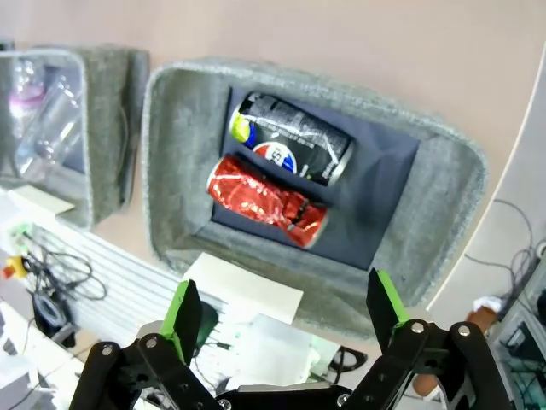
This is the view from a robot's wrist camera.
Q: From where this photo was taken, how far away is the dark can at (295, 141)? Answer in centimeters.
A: 29.2 cm
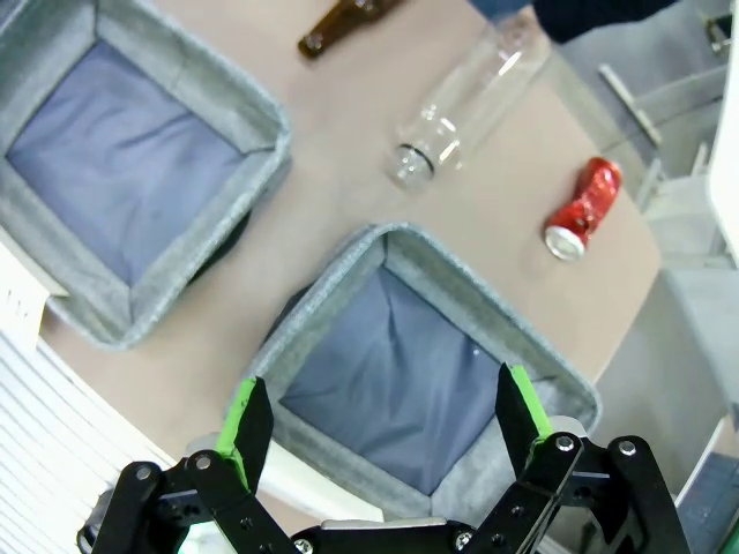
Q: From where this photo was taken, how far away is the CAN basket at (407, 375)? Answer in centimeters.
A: 40.8 cm
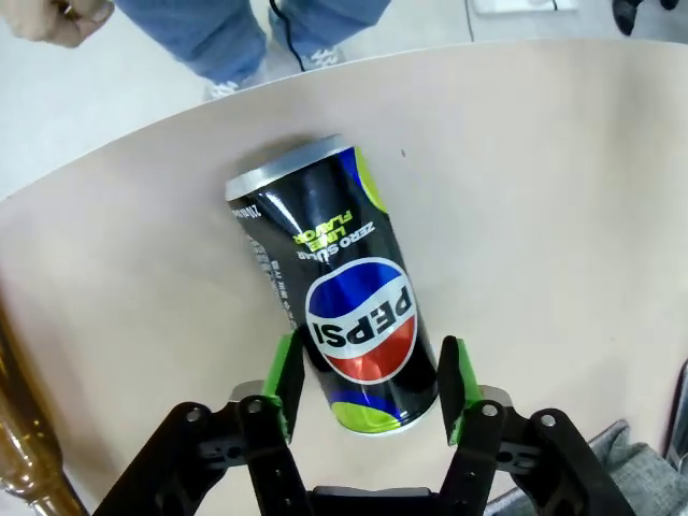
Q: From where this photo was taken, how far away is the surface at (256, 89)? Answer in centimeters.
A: 15.4 cm
